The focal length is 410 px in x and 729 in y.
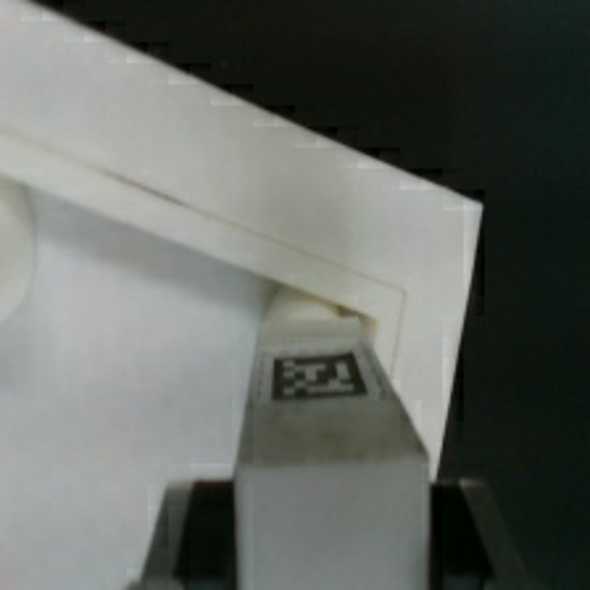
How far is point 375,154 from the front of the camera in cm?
15.6

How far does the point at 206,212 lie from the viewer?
12.7 centimetres

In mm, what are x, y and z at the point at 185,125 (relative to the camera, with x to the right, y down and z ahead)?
(-33, -27, 123)

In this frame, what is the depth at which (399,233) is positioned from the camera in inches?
5.19

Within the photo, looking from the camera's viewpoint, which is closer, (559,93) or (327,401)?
(327,401)

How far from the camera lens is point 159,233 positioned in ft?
0.41

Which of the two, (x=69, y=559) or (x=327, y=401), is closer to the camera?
(x=327, y=401)

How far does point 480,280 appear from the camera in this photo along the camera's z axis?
16.6 cm

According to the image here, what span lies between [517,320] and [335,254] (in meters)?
0.09

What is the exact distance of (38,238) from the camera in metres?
0.15

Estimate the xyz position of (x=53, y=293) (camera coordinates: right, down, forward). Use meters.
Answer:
(-0.089, 0.001, 0.152)

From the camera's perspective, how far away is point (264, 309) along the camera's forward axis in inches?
6.27

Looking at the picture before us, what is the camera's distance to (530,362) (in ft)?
0.57

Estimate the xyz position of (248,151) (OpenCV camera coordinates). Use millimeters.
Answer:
(-15, -24, 125)

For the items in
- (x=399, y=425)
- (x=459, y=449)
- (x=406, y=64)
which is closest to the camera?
(x=399, y=425)

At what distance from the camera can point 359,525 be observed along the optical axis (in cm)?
6.7

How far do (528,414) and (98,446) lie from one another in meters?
0.17

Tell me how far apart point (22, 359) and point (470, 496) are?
15.5 cm

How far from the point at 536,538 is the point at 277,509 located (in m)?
0.17

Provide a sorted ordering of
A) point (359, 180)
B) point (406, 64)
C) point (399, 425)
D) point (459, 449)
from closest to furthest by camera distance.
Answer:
point (399, 425)
point (359, 180)
point (406, 64)
point (459, 449)

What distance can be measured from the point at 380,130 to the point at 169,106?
2.99 inches

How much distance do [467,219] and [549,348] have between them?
0.07 meters

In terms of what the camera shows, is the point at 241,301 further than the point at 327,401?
Yes
